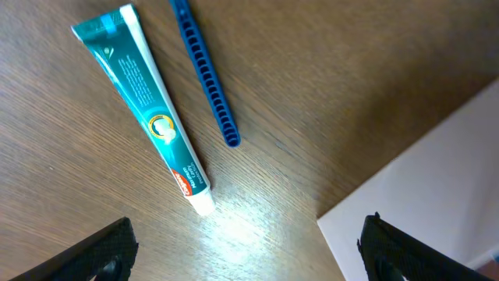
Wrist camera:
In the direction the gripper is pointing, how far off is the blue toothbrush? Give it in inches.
About 3.7 inches
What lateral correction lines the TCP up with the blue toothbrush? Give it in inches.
Left 1.4 inches
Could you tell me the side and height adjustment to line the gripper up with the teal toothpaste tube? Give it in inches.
Left 3.1 inches, then up 2.5 inches
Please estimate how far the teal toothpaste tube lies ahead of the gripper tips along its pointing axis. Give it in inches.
About 3.3 inches
